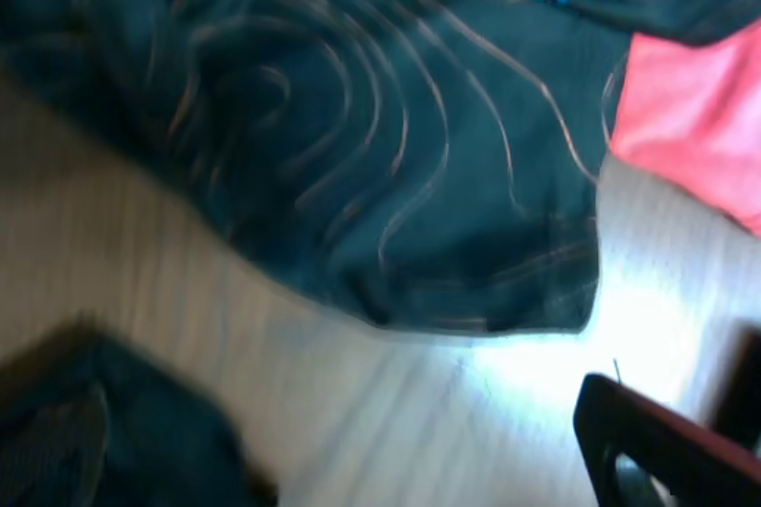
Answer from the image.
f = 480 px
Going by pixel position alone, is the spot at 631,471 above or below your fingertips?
below
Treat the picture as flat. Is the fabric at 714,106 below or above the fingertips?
above
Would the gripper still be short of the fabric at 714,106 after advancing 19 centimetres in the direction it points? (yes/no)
no
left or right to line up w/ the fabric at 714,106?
right
